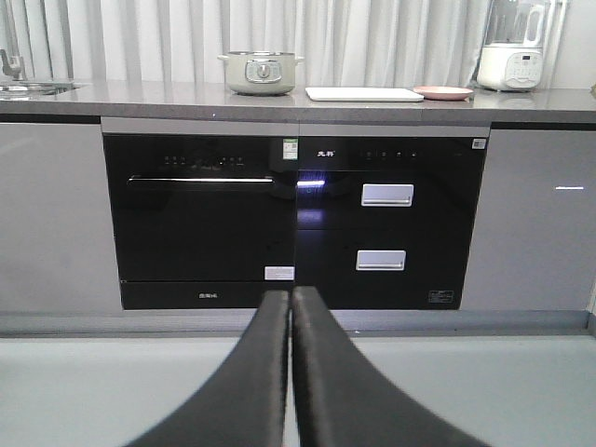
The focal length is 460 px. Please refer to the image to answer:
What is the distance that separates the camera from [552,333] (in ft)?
5.590

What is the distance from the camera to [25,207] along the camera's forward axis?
4.753 ft

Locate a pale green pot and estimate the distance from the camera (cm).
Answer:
(261, 72), 151.0 cm

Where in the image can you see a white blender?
(510, 47)

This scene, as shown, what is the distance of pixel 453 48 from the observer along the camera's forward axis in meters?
1.921

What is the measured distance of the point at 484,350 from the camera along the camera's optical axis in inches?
63.30

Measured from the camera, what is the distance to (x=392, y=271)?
1594 mm

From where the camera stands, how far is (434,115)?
138.7 cm

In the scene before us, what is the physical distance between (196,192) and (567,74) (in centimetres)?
165.2

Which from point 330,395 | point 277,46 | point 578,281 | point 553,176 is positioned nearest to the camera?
point 330,395

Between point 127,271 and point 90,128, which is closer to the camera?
point 90,128

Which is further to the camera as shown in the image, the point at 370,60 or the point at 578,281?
the point at 370,60

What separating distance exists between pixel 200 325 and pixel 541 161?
1.255 metres

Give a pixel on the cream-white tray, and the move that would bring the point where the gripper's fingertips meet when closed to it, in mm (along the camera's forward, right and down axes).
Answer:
(363, 94), offset (1451, 264, -399)

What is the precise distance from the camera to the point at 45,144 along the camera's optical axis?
1384 millimetres

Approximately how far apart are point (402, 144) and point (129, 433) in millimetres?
1126

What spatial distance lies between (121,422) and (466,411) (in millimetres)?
970

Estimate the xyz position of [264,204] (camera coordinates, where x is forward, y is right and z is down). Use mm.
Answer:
(1483, -70, 4)

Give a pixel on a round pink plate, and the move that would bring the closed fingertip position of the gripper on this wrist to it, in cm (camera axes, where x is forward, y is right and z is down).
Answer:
[443, 93], offset (140.7, 52.0, -39.1)

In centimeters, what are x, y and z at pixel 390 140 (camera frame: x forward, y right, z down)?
(142.4, 32.3, -19.4)

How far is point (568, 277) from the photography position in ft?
5.301
